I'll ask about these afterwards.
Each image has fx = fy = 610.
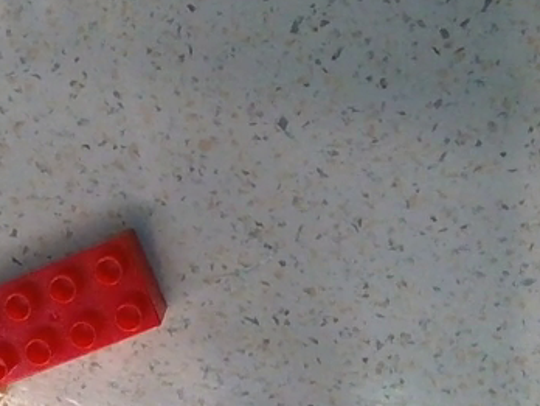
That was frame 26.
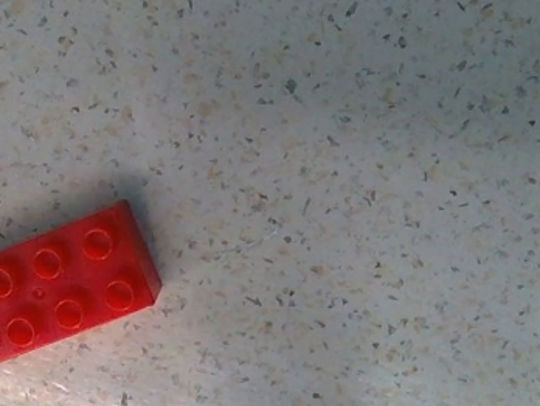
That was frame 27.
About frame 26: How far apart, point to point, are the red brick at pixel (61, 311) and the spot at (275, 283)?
That's roughly 2.9 in.
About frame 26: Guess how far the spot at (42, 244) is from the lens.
Close to 8.1 in.
